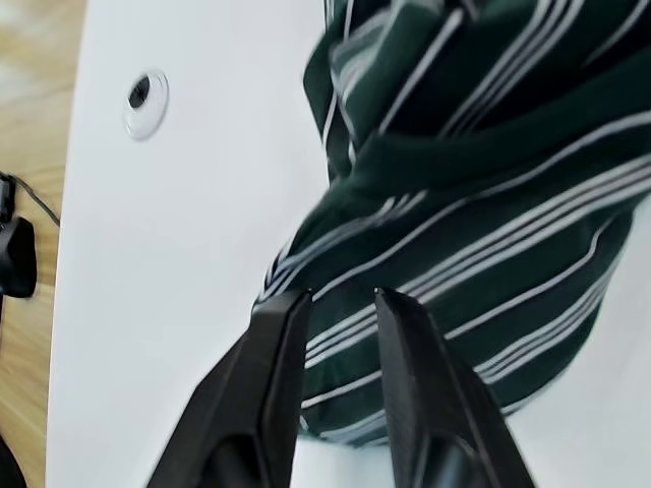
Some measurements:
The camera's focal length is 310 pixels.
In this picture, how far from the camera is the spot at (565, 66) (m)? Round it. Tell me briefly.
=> The range from the camera to the spot at (565, 66) is 0.09 m.
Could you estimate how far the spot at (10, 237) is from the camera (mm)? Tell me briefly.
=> The depth of the spot at (10, 237) is 341 mm.
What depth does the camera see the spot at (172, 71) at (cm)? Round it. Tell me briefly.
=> The spot at (172, 71) sits 24 cm from the camera.
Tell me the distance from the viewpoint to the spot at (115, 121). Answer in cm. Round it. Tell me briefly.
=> Measured from the camera, the spot at (115, 121) is 27 cm away.
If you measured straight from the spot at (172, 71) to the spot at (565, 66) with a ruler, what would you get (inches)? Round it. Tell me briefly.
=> The estimated distance from the spot at (565, 66) to the spot at (172, 71) is 10 in.
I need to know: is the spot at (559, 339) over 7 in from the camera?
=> no
